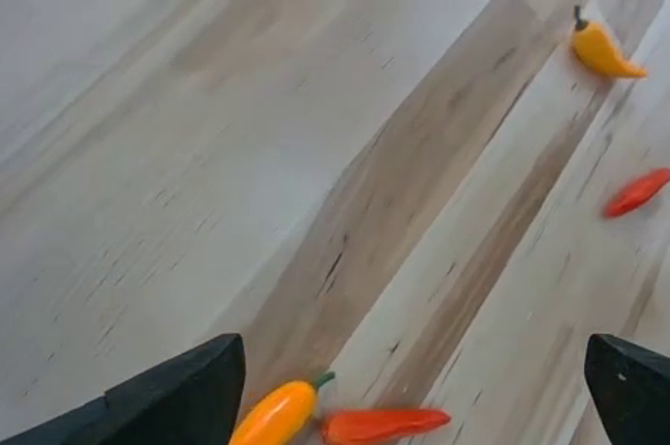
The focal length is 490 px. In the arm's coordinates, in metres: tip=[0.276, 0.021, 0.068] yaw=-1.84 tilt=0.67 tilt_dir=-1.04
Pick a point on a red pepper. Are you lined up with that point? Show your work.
Red pepper: pixel (359, 429)
Going straight down, the gripper lands at: (300, 349)
Error right in the image ≈ 0.019 m
Error up in the image ≈ -0.029 m
Image right, in the arm's axes = (cos(yaw), sin(yaw)) = (cos(-1.84), sin(-1.84)) = (-0.266, -0.964)
Image up, in the arm's axes = (-sin(yaw), cos(yaw)) = (0.964, -0.266)
Move = error right · image right + error up · image up = 0.019 · (-0.266, -0.964) + (-0.029) · (0.964, -0.266) = (-0.033, -0.011) m
New position = tip + move = (0.276, 0.021) + (-0.033, -0.011) = (0.243, 0.010) m
Length of the move = √((-0.033)² + (-0.011)²) = 0.035 m
Lined up (within 0.02 m)? 0.035 ≥ 0.02, so no
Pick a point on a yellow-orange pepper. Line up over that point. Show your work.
Yellow-orange pepper: pixel (595, 50)
Going straight down, the gripper lands at: (300, 349)
Error right in the image ≈ 0.162 m
Error up in the image ≈ 0.158 m
Image right, in the arm's axes = (cos(yaw), sin(yaw)) = (cos(-1.84), sin(-1.84)) = (-0.266, -0.964)
Image up, in the arm's axes = (-sin(yaw), cos(yaw)) = (0.964, -0.266)
Move = error right · image right + error up · image up = 0.162 · (-0.266, -0.964) + 0.158 · (0.964, -0.266) = (0.109, -0.198) m
New position = tip + move = (0.276, 0.021) + (0.109, -0.198) = (0.385, -0.177) m
Length of the move = √(0.109² + (-0.198)²) = 0.226 m
Lined up before the move (within 0.02 m)? 0.226 ≥ 0.02, so no
